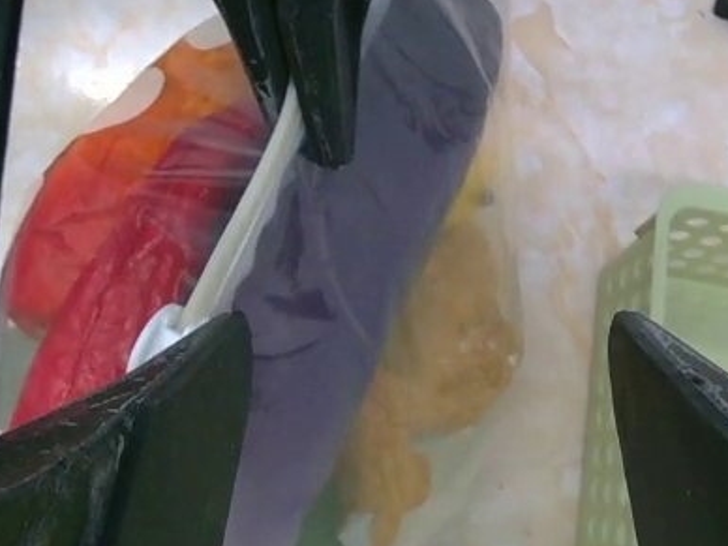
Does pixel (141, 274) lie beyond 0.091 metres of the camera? yes
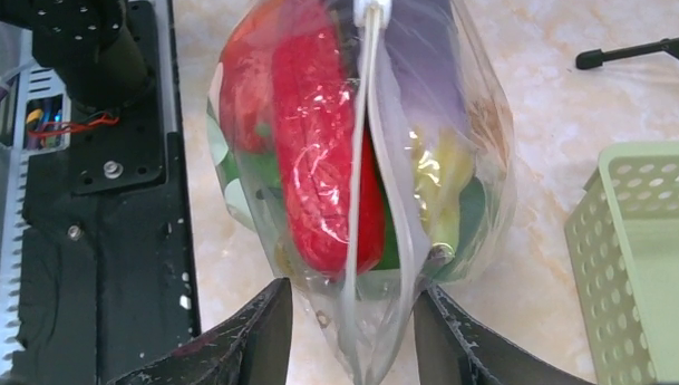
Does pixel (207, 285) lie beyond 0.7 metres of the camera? no
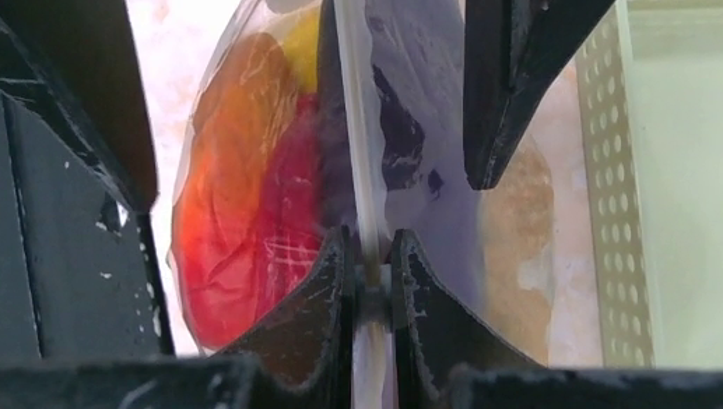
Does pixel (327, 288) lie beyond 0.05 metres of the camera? yes
